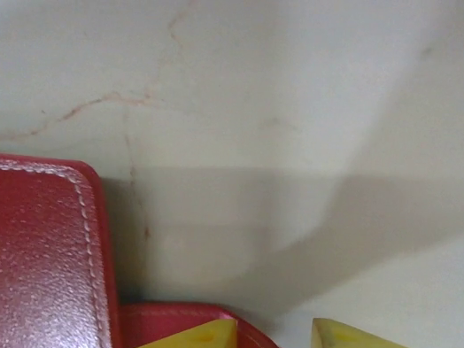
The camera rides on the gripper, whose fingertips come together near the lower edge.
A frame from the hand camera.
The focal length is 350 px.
### What's the horizontal offset of the red card holder @ (52, 296) from the tool tip in this view in millimetres? Digits only. Use signs: + is left.
61

